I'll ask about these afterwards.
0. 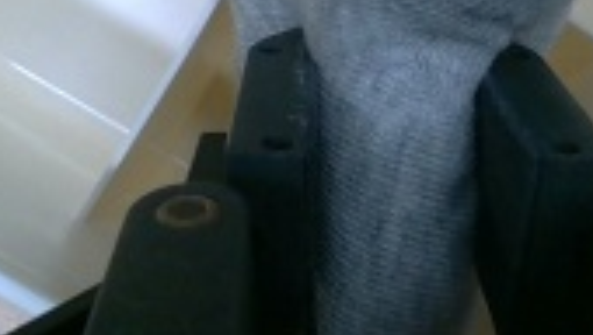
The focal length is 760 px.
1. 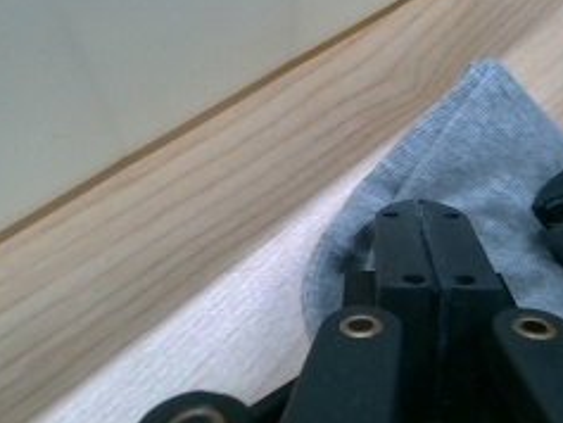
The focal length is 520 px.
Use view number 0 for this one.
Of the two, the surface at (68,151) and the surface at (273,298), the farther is the surface at (68,151).
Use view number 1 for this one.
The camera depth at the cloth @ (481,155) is 9.8 cm.
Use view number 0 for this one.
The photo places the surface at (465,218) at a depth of 8.8 cm.
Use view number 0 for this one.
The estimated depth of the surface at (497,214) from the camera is 8.2 cm.
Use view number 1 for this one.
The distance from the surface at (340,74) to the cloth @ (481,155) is 7.5 cm.
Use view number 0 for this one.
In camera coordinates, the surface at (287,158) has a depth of 7.3 cm.
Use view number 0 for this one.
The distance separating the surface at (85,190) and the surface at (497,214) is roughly 8.1 cm.
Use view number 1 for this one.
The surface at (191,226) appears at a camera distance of 13.3 cm.
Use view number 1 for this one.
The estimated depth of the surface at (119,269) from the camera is 12.7 cm.
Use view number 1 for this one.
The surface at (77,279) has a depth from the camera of 12.6 cm.
